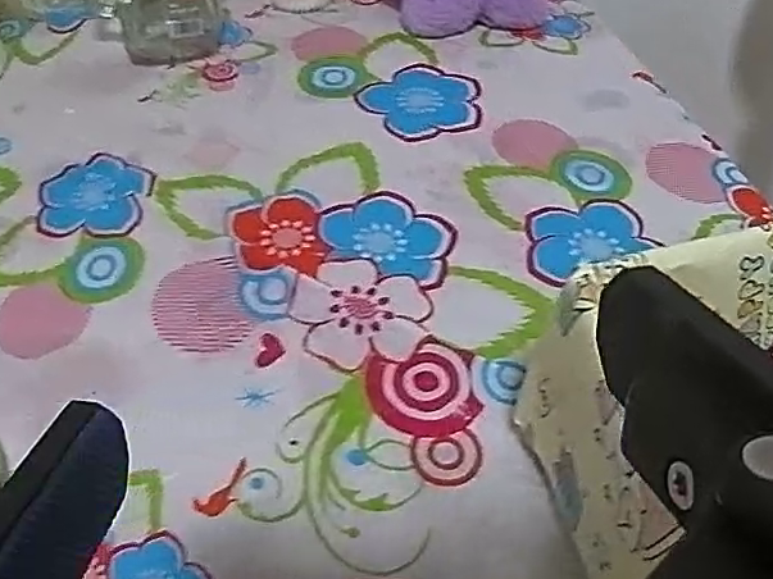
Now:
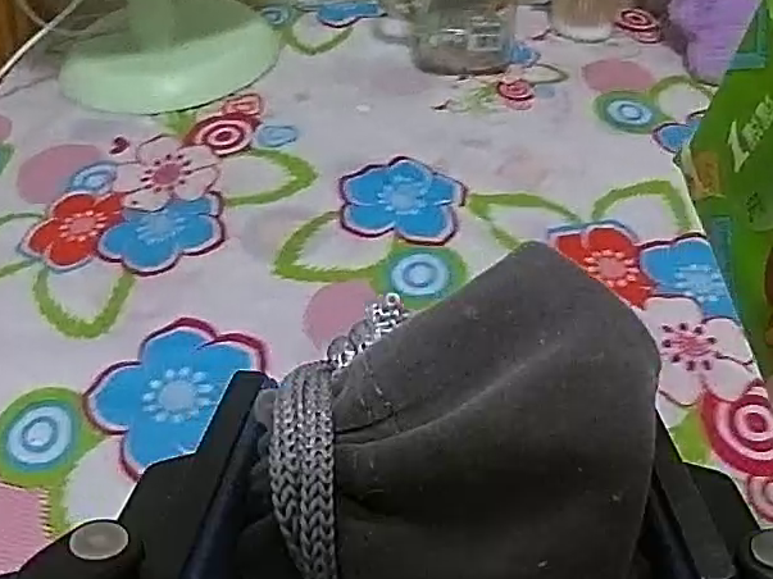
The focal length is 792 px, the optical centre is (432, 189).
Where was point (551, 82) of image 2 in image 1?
[258, 58]
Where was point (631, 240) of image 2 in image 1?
[312, 207]
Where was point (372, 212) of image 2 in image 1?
[65, 212]
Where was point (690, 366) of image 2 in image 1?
[358, 330]
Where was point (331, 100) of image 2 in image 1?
[44, 107]
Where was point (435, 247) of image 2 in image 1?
[118, 239]
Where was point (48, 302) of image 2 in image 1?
out of view
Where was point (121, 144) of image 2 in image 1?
out of view
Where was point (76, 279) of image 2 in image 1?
out of view
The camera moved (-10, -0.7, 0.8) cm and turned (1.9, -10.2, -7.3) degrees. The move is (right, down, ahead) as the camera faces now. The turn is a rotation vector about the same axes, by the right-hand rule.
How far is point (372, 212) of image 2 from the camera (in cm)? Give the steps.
In image 1: (65, 212)
Lens distortion: too large to triangulate
Estimated depth ≈ 44.4 cm
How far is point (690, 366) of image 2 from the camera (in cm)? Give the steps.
In image 1: (358, 330)
Lens distortion: too large to triangulate
Estimated depth ≈ 35.4 cm
